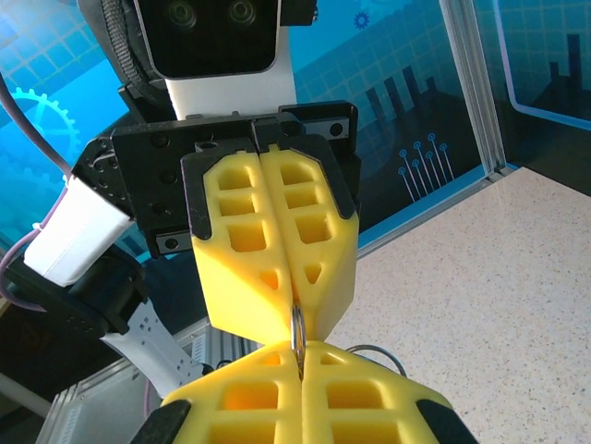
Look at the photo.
What distance separates the point at <524, 401> from the camera, in m? No need to be exact. Number only.
Answer: 0.47
how far past the point at <522, 388> is the point at <547, 228>, depth-wise
In m, please. No need to be exact. Number only.
Answer: 0.17
ok so the point at <385, 80> and the point at <464, 413>, which one is further away from the camera in this shot
Answer: point at <385, 80>
the point at <18, 382> vs the point at <297, 408>, which is further away
Answer: point at <18, 382>
